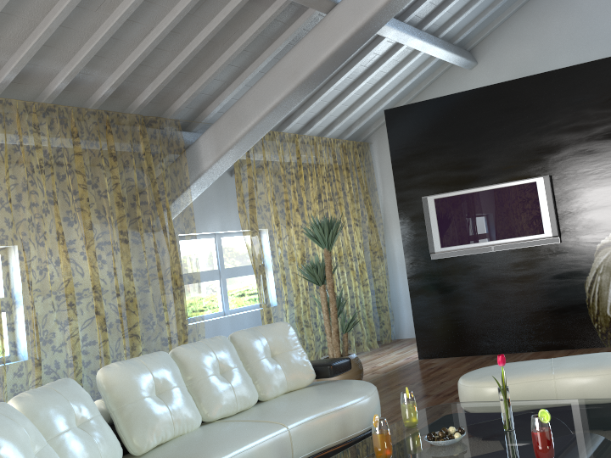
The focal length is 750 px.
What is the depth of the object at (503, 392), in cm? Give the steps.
Opposite edges: (498, 354), (508, 431)
Actual size: about 33.5 cm
Apparent size = sqrt((508 - 498)^2 + (431 - 354)^2) = 78 px
Distance = focal length * actual size / apparent size = 750 * 33.5 / 78 = 322.1 cm
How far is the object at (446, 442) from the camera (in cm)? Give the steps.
Opposite edges: (425, 440), (465, 435)
Actual size: about 17.1 cm
Apparent size = sqrt((465 - 425)^2 + (440 - 435)^2) = 40 px
Distance = focal length * actual size / apparent size = 750 * 17.1 / 40 = 320.6 cm
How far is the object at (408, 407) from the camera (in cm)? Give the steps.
Opposite edges: (406, 386), (411, 427)
Actual size: about 19.3 cm
Apparent size = sqrt((411 - 406)^2 + (427 - 386)^2) = 41 px
Distance = focal length * actual size / apparent size = 750 * 19.3 / 41 = 353.0 cm
